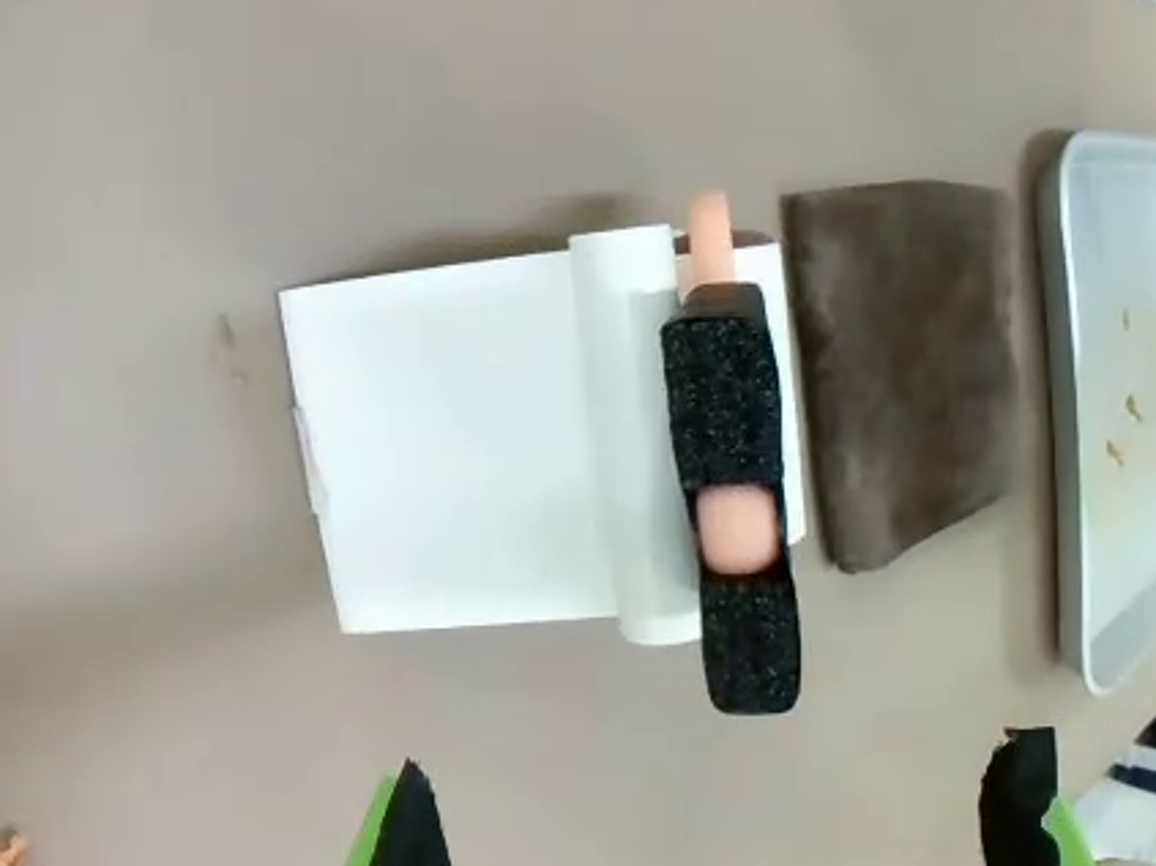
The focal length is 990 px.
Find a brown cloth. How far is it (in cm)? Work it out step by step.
Pixel: (903, 266)
Opposite edges: (895, 183), (925, 537)
Apparent size = sqrt((925 - 895)^2 + (537 - 183)^2) = 355 px
Real size: about 16.8 cm
Depth = focal length * real size / apparent size = 990 * 16.8 / 355 = 46.9 cm
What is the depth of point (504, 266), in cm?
25.4
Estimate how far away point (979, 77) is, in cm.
49.0
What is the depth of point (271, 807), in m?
0.275
